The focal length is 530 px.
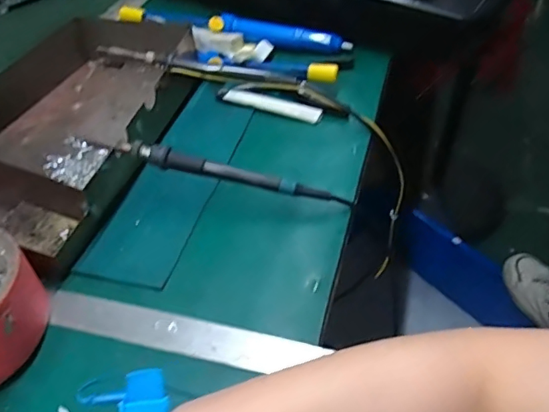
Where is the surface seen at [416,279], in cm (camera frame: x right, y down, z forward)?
(35.0, 18.1, 130.2)

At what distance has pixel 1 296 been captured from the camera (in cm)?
36.1

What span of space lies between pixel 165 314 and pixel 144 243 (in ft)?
0.272

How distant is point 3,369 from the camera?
0.370 m

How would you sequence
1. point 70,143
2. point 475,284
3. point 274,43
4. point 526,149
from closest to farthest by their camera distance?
1. point 70,143
2. point 274,43
3. point 475,284
4. point 526,149

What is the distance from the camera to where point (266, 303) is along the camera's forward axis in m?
0.427

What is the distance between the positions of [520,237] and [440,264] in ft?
1.065

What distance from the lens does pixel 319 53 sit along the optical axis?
2.284 ft

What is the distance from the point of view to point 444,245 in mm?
1201

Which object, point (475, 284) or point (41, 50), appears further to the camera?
point (475, 284)

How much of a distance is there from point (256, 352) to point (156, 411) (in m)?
0.144

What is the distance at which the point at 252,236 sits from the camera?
471 millimetres

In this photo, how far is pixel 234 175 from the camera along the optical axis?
0.481 metres

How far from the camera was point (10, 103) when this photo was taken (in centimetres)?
58.5

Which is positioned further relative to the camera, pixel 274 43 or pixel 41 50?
pixel 274 43

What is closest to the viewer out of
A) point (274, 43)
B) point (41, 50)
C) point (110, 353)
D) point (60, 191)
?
point (110, 353)

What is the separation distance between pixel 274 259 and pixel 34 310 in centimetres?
19.2

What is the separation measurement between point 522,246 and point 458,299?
0.301 metres

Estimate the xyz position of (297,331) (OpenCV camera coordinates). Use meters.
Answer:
(0.017, 0.096, 0.403)

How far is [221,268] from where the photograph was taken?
0.452 meters

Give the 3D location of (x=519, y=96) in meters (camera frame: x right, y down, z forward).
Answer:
(0.741, -0.332, 1.600)

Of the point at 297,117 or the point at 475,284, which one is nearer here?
the point at 297,117

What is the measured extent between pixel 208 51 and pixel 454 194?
1.006 m
